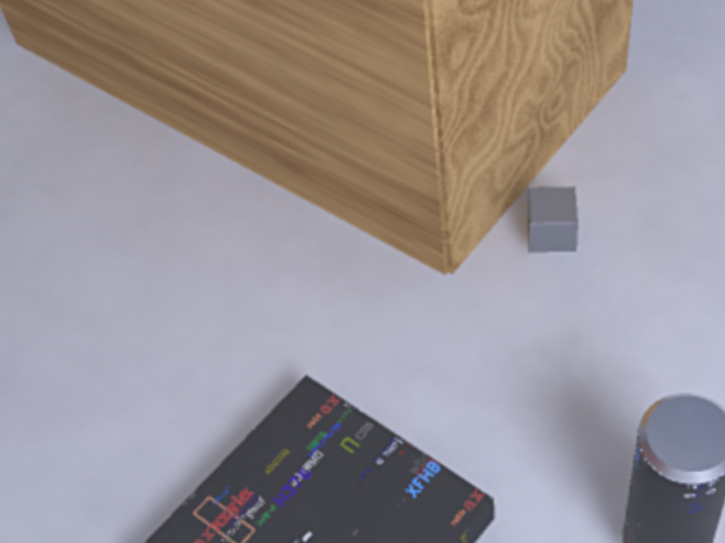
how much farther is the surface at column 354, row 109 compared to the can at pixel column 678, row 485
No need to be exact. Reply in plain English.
My estimate is 0.17 m.
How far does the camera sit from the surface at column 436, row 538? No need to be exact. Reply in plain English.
That's 0.73 m.
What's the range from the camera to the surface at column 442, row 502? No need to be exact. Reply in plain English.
It's roughly 0.75 m from the lens.
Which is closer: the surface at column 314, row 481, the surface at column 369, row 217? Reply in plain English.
Looks like the surface at column 314, row 481.
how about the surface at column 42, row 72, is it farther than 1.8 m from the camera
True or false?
false
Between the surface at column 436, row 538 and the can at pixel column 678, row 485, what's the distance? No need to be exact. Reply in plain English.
It's about 0.16 m.
